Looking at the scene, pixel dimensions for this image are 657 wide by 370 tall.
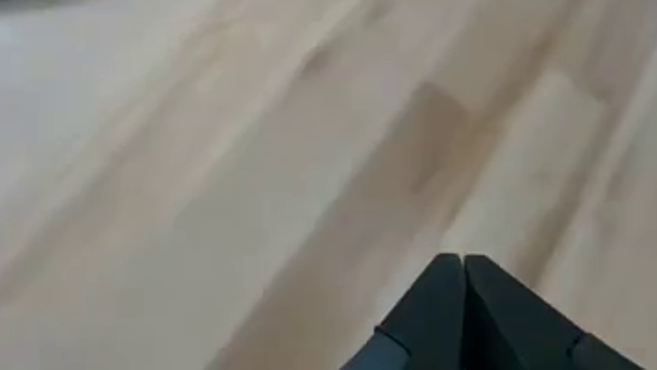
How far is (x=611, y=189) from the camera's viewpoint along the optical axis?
0.841 ft

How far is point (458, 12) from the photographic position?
0.278m

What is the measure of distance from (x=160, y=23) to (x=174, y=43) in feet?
0.036

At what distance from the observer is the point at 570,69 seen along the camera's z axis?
0.277 m

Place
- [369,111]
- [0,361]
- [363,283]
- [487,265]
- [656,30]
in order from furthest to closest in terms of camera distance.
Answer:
[656,30], [369,111], [363,283], [0,361], [487,265]

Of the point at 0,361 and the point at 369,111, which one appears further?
the point at 369,111

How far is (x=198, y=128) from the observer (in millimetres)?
235

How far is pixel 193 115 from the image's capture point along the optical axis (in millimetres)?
237

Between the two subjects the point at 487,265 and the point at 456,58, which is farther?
the point at 456,58

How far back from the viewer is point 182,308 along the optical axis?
0.211 meters

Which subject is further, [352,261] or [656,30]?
[656,30]

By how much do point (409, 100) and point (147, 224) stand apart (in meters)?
0.115

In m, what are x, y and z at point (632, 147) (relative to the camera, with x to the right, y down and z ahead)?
(0.144, -0.018, 0.267)

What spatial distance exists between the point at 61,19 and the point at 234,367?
0.146 m

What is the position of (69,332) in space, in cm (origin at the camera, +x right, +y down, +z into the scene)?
(-8.1, 4.7, 20.3)

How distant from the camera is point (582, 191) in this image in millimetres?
253

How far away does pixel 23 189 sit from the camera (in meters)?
0.217

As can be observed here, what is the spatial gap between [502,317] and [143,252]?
163mm

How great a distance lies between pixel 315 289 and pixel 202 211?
0.162 ft

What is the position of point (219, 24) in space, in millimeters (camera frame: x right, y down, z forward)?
(-43, -66, 253)

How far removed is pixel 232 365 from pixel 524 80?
0.578 feet

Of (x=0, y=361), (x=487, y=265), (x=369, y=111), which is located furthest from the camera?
(x=369, y=111)

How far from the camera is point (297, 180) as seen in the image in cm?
23.4
